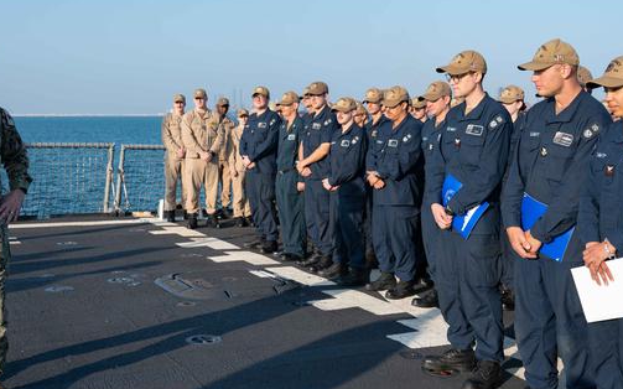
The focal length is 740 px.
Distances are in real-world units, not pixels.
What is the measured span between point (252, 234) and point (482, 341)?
22.6ft

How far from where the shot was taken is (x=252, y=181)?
35.3 ft

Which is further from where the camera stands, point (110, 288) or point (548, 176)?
point (110, 288)

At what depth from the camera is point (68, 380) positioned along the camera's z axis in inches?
189

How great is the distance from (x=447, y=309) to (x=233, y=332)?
5.72ft

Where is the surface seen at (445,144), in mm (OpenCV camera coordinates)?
(964, -363, 5333)

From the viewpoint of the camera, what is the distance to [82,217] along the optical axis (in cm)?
1303

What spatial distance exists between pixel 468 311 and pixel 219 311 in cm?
250

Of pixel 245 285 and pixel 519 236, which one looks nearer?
pixel 519 236

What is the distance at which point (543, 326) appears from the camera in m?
4.40

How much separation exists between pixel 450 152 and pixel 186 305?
2.94 meters

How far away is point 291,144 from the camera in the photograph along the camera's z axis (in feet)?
31.4

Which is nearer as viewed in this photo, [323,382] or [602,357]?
[602,357]

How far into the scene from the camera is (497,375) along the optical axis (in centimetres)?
481

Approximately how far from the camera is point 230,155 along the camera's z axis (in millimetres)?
13238

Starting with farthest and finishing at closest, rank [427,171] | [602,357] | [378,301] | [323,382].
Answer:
[378,301] → [427,171] → [323,382] → [602,357]

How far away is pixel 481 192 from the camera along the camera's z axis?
490cm

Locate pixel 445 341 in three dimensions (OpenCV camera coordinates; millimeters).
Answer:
(1034, 1131, 5800)

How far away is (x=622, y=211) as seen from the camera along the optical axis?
367cm

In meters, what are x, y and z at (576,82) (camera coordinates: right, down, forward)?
(1.55, -0.66, 4.31)

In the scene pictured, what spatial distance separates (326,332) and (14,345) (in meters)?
2.36

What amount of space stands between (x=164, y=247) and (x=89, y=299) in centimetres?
301

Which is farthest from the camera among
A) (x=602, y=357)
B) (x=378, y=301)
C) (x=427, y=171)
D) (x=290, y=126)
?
(x=290, y=126)
